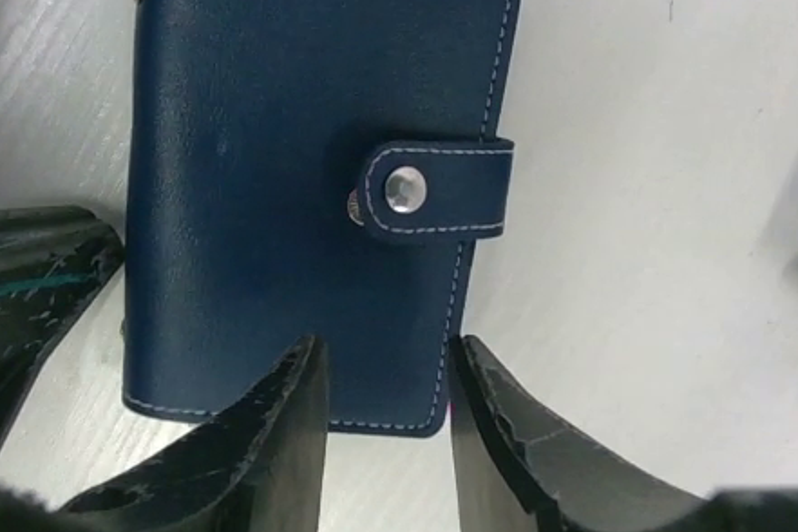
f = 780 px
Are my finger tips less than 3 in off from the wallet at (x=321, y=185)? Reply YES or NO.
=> YES
